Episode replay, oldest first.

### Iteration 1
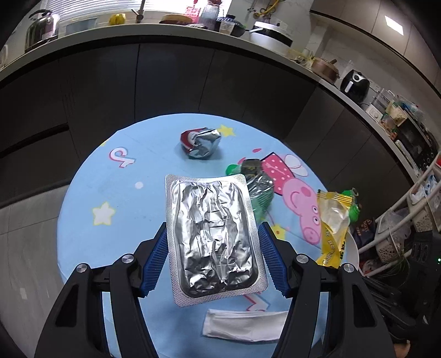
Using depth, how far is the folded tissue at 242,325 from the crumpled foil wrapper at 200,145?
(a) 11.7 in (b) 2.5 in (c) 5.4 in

a


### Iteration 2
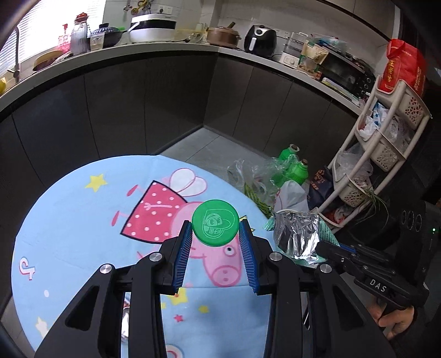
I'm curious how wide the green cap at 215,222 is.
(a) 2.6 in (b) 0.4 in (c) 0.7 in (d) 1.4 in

d

